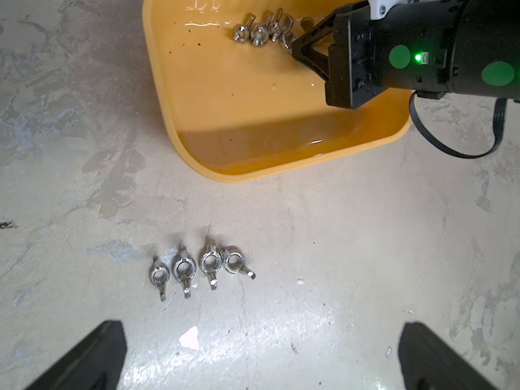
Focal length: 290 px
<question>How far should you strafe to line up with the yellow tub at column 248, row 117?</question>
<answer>18 mm to the left, more or less.</answer>
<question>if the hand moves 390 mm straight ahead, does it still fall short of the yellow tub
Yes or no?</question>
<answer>no</answer>
